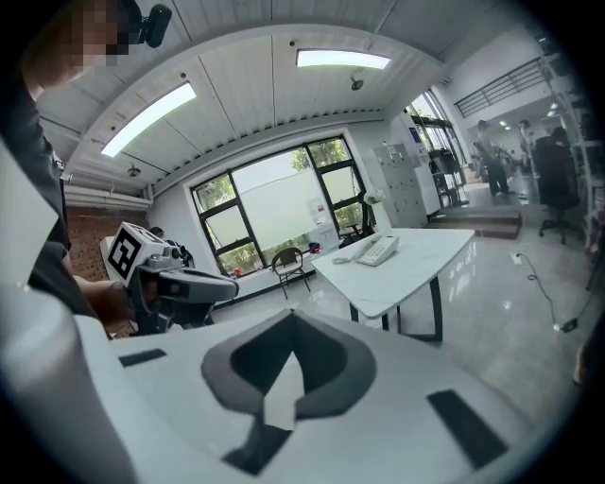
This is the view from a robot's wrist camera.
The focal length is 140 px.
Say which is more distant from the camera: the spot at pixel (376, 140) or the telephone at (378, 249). the spot at pixel (376, 140)
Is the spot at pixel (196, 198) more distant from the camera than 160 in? no
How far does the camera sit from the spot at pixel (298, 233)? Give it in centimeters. 296.0 cm
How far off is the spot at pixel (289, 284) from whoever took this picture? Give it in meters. 2.713 m
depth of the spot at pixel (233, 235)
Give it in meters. 2.836 m
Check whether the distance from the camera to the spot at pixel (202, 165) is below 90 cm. no
